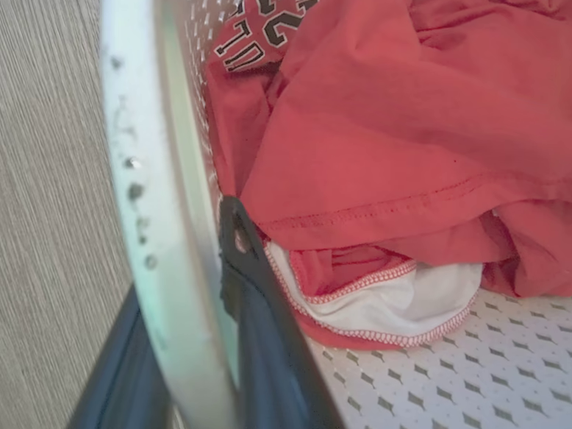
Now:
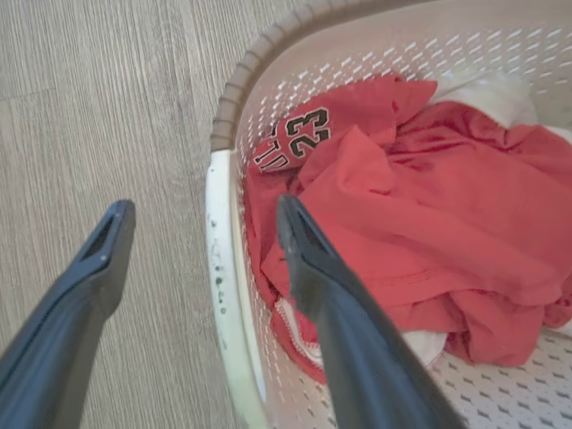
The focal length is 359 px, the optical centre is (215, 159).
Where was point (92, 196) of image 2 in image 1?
[14, 116]
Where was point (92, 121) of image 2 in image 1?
[2, 16]
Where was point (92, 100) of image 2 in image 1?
out of view
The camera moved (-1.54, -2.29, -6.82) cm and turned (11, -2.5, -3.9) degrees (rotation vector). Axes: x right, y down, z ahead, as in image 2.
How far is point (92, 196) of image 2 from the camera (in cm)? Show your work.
In image 1: (14, 116)
Lens distortion: small
With the camera's turn undone = (14, 116) rotated by (-11, 2.5, 3.9) degrees = (37, 173)
Parallax in x = 37 - 92 = -55 px
Pixels from centre = 37 - 215 = -178 px
Depth = (focal length * move right - pixels from centre * move ahead) / parallax = (359 * (-1.54) - (-178) * (-6.82)) / (-55) = (-552.86 - 1213.96) / (-55) = -1766.82 / (-55) = 32.1 cm
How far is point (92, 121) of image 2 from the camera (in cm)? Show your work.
In image 1: (2, 16)
Lens distortion: small
With the camera's turn undone = (2, 16) rotated by (-11, 2.5, 3.9) degrees = (41, 81)
Parallax in x = 41 - 92 = -51 px
Pixels from centre = 41 - 215 = -174 px
Depth = (focal length * move right - pixels from centre * move ahead) / parallax = (359 * (-1.54) - (-174) * (-6.82)) / (-51) = (-552.86 - 1186.68) / (-51) = -1739.54 / (-51) = 34.1 cm
